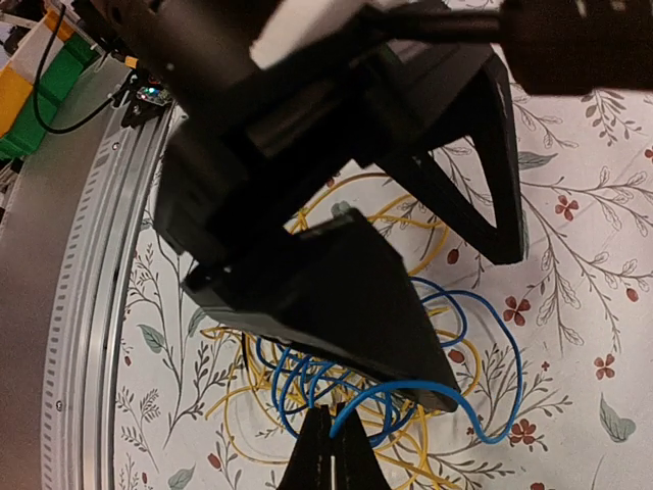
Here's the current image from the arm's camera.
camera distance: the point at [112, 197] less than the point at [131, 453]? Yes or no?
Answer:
no
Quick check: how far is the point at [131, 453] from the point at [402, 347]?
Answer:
approximately 23.9 centimeters
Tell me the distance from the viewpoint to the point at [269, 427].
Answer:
approximately 16.8 centimeters
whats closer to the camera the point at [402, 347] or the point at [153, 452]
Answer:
the point at [402, 347]
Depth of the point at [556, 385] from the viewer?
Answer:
approximately 12.7 centimeters
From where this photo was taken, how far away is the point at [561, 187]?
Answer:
approximately 15.7 centimeters
